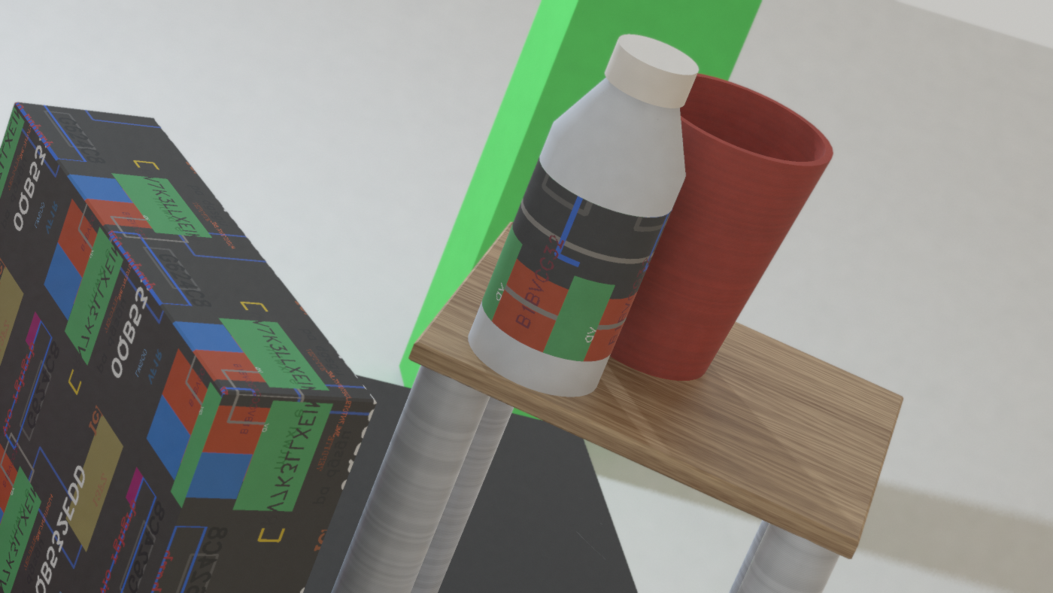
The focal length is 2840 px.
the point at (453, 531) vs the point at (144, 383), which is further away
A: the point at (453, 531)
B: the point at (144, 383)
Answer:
A
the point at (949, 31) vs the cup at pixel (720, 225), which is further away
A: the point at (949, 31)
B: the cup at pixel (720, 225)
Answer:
A
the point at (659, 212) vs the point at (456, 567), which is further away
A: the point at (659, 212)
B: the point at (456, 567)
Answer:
B
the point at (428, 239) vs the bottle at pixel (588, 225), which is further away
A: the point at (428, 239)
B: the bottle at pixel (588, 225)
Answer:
A
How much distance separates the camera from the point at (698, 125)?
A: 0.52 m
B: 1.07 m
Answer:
B
